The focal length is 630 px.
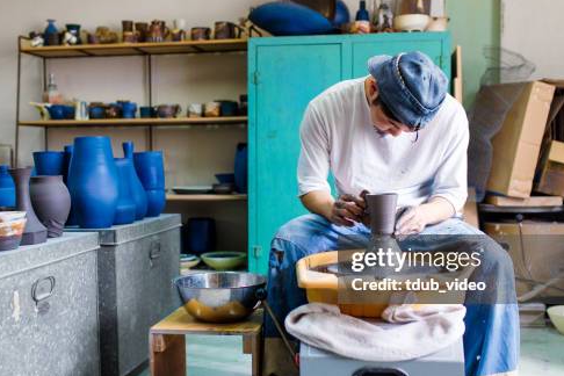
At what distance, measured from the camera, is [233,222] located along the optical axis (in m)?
4.80

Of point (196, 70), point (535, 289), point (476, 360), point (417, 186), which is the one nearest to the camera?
point (476, 360)

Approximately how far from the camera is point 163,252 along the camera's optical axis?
2.87m

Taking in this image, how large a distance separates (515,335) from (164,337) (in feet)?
3.49

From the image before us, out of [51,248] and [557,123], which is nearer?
[51,248]

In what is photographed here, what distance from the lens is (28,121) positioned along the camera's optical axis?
4.79 meters

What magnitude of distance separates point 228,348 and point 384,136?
4.59 feet

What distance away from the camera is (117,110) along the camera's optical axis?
14.8 ft

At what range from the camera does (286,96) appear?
159 inches

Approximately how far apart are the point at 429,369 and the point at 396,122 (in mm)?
779

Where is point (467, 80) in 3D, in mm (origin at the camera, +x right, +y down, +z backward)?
(1281, -743, -4391)

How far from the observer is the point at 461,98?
4111 mm

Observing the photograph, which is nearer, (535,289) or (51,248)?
(51,248)

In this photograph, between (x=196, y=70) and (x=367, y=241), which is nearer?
(x=367, y=241)

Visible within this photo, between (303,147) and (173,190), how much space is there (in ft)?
7.88

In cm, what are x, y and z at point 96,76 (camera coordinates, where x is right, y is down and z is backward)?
(-144, -87, -490)

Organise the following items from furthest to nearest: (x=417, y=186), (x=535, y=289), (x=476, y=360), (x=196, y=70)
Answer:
(x=196, y=70) > (x=535, y=289) > (x=417, y=186) > (x=476, y=360)

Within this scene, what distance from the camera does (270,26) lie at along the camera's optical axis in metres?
4.05

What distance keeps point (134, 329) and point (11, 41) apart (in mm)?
3380

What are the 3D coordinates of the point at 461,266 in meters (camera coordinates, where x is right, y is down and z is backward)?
(0.53, 0.23, -1.87)

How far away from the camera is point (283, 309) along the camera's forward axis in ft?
6.62

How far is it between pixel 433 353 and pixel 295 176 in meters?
2.57

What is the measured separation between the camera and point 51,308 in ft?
6.60
